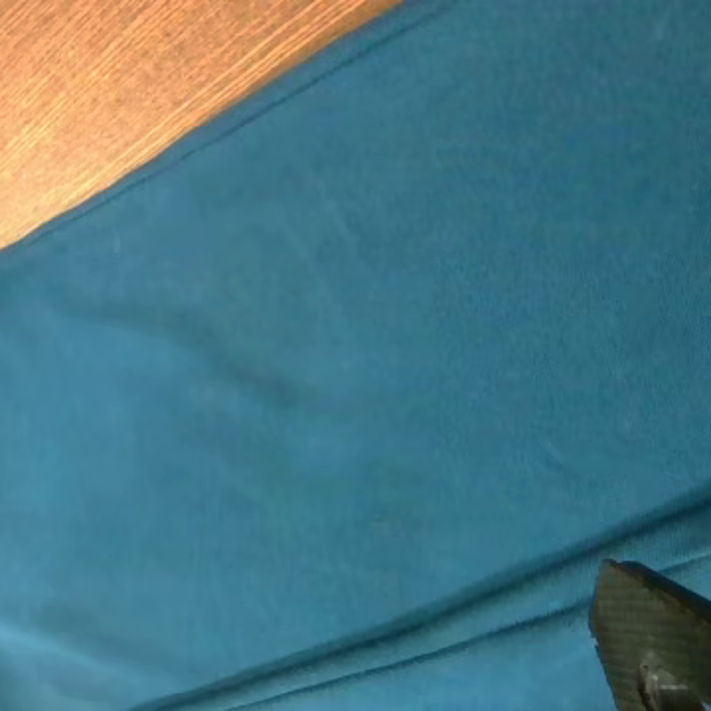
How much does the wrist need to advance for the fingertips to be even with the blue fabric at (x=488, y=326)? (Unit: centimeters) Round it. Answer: Around 14 cm
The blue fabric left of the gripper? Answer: No
